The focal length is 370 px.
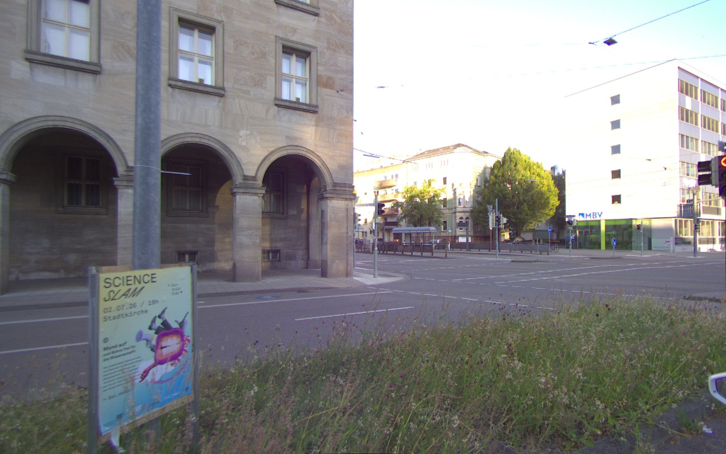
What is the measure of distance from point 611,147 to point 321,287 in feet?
185

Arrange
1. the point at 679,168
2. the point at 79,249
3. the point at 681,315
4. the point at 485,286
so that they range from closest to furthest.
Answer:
the point at 681,315 < the point at 485,286 < the point at 79,249 < the point at 679,168

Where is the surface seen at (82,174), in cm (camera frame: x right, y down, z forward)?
(-1085, -203, 1427)

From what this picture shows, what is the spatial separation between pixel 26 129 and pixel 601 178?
60.5 meters

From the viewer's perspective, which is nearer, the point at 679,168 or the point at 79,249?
the point at 79,249

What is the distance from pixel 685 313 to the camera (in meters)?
5.90

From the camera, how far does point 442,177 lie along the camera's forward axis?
68946mm

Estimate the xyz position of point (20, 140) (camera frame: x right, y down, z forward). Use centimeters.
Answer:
(-1024, -254, 1106)

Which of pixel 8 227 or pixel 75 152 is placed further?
pixel 75 152

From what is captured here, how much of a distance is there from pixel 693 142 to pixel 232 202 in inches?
2409

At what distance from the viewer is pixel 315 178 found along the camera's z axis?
18403mm

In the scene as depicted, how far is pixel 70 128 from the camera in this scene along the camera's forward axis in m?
11.5

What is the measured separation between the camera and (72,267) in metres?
13.8

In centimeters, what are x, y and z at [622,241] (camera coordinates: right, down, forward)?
(3729, 171, 5398)

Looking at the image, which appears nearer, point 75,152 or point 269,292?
point 269,292

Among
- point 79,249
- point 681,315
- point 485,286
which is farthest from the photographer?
point 79,249

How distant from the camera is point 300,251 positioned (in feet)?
60.4

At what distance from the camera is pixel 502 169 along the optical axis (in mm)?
57508

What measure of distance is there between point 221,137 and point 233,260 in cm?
426

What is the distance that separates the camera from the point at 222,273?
14923 mm

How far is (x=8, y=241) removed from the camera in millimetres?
12991

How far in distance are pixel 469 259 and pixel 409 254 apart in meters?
8.41

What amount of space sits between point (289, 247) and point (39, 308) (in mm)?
10059
